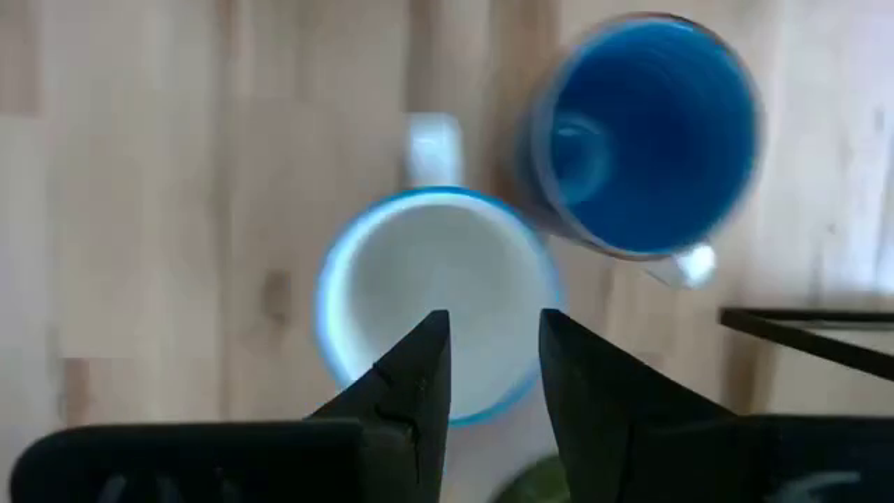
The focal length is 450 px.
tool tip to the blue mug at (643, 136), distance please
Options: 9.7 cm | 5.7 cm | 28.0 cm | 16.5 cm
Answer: 16.5 cm
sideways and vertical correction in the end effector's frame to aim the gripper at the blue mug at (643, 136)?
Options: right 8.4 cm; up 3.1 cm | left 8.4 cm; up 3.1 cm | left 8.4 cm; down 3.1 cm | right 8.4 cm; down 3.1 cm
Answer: right 8.4 cm; up 3.1 cm
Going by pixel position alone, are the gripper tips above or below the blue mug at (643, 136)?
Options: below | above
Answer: below
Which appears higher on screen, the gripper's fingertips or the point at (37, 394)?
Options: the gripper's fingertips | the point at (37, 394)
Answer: the gripper's fingertips
